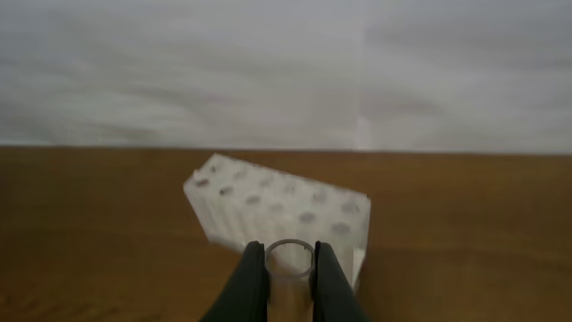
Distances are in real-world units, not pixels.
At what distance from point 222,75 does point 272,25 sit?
96 mm

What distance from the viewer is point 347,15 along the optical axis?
34.0cm

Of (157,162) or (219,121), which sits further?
(157,162)

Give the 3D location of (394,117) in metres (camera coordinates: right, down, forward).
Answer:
(0.143, -0.057, 0.408)

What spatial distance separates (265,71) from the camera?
0.40 meters

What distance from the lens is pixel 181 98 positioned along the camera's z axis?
17.72 inches

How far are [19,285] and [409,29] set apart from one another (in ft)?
1.74

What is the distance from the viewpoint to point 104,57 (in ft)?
1.41

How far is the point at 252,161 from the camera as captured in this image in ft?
1.55

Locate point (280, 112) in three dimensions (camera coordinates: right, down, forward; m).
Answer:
(-0.007, -0.067, 0.434)

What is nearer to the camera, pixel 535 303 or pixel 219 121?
pixel 535 303

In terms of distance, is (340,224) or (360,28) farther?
(360,28)

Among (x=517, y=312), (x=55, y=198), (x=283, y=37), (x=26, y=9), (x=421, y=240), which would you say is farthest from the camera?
(x=55, y=198)

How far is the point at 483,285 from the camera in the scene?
0.29m

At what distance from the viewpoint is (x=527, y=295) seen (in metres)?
0.28

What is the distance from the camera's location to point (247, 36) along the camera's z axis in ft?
1.23

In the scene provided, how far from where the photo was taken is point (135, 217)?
16.48 inches

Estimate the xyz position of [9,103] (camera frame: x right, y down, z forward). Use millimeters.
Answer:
(-457, -96, 520)

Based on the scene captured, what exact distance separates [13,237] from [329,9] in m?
0.50

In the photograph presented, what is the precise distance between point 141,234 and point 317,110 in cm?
28.0

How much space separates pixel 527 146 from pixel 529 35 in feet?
0.51

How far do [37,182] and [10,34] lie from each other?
22.3 centimetres

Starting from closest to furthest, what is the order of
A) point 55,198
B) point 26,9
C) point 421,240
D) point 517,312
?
point 517,312, point 421,240, point 26,9, point 55,198
